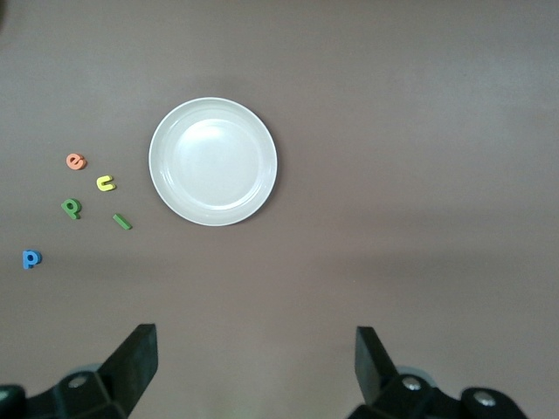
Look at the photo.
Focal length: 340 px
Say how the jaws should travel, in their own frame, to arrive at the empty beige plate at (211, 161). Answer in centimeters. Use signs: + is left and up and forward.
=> [+9.8, +9.4, +39.4]
